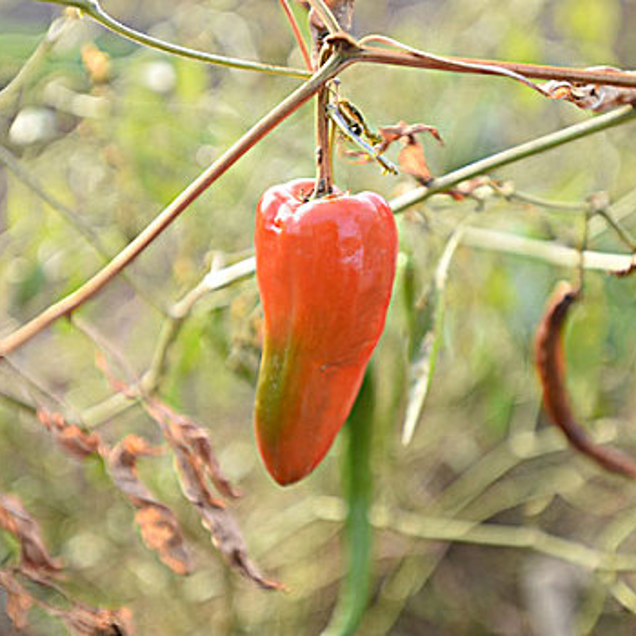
> The length of the curled dry leaf at pixel [195, 478] is what?
A: 3 cm
B: 11 cm
C: 23 cm
D: 5 cm
B: 11 cm
> The length of the red pepper at pixel [317, 315] is what?
A: 18 cm
B: 5 cm
C: 10 cm
C: 10 cm
> The length of the green leaf at pixel [427, 337] is what?
A: 3 cm
B: 10 cm
C: 17 cm
D: 6 cm
B: 10 cm
> Which of these two is further from the camera: the green leaf at pixel [427, 337], the red pepper at pixel [317, 315]?
A: the green leaf
B: the red pepper
A: the green leaf
> Which is the more distant of the curled dry leaf at pixel [195, 478] and the twig at pixel [169, 211]?
A: the curled dry leaf
B: the twig
A: the curled dry leaf
